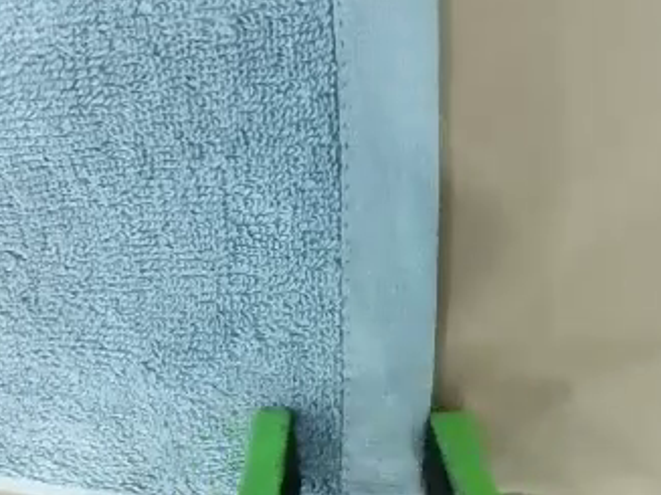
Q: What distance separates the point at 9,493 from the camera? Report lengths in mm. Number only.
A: 180
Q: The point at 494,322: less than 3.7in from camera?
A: no
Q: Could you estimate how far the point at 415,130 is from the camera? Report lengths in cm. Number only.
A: 13.3
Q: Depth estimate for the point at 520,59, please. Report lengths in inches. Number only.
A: 4.9
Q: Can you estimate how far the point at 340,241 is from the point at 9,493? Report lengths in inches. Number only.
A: 4.7
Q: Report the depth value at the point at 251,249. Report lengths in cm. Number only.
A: 14.5
